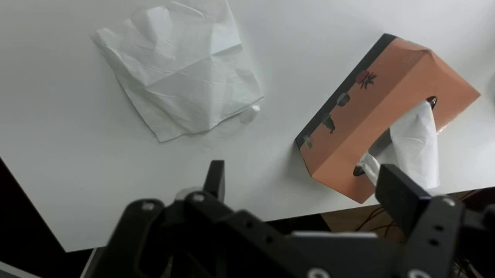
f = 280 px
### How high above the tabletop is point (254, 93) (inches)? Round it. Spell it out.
one inch

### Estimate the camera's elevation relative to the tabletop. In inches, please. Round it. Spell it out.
nineteen inches

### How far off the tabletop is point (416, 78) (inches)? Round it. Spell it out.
five inches

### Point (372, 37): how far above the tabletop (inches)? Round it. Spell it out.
zero inches

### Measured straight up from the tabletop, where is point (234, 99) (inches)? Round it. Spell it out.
one inch

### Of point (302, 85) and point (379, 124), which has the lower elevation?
point (302, 85)

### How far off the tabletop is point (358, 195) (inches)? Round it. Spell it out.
five inches

